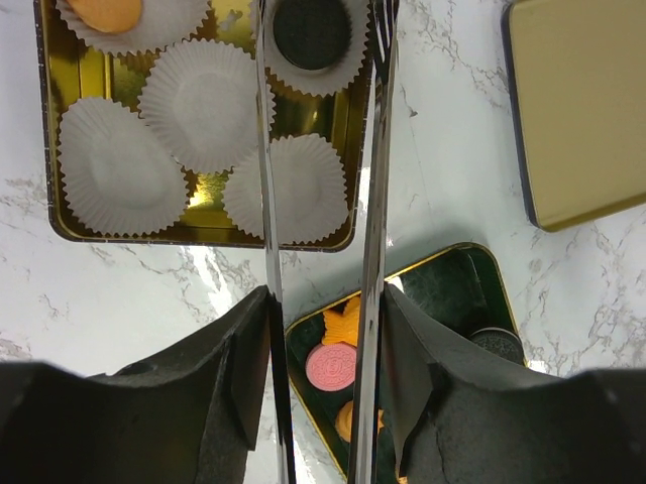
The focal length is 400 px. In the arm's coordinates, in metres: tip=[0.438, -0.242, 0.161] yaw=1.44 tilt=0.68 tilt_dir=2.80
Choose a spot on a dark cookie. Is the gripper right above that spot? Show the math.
Dark cookie: pixel (311, 33)
Where the gripper would land: (298, 236)
Error right in the image ≈ 0.010 m
Error up in the image ≈ 0.121 m
Image right, in the arm's axes = (cos(yaw), sin(yaw)) = (cos(1.44), sin(1.44)) = (0.130, 0.991)
Image up, in the arm's axes = (-sin(yaw), cos(yaw)) = (-0.991, 0.130)
Move = error right × image right + error up × image up = 0.010 × (0.130, 0.991) + 0.121 × (-0.991, 0.130) = (-0.119, 0.026) m
New position = tip + move = (0.438, -0.242) + (-0.119, 0.026) = (0.319, -0.216) m
Length of the move = √((-0.119)² + 0.026²) = 0.122 m
Lined up (within 0.02 m)? 0.122 ≥ 0.02, so no
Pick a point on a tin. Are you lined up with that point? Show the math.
Tin: pixel (46, 121)
Where the gripper would land: (298, 236)
Error right in the image ≈ -0.130 m
Error up in the image ≈ 0.069 m
Image right, in the arm's axes = (cos(yaw), sin(yaw)) = (cos(1.44), sin(1.44)) = (0.130, 0.991)
Image up, in the arm's axes = (-sin(yaw), cos(yaw)) = (-0.991, 0.130)
Move = error right × image right + error up × image up = -0.130 × (0.130, 0.991) + 0.069 × (-0.991, 0.130) = (-0.085, -0.120) m
New position = tip + move = (0.438, -0.242) + (-0.085, -0.120) = (0.353, -0.362) m
Length of the move = √((-0.085)² + (-0.120)²) = 0.147 m
Lined up (within 0.02 m)? 0.147 ≥ 0.02, so no
